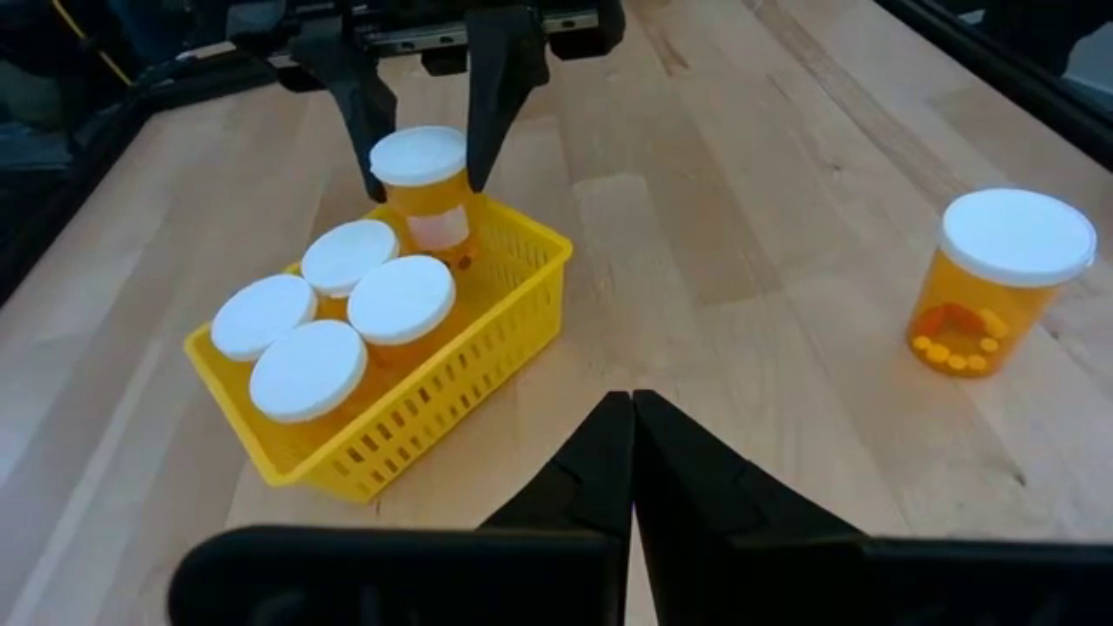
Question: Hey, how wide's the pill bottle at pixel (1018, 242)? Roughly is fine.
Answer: 5 cm

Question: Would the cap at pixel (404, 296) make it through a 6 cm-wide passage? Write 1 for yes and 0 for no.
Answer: 1

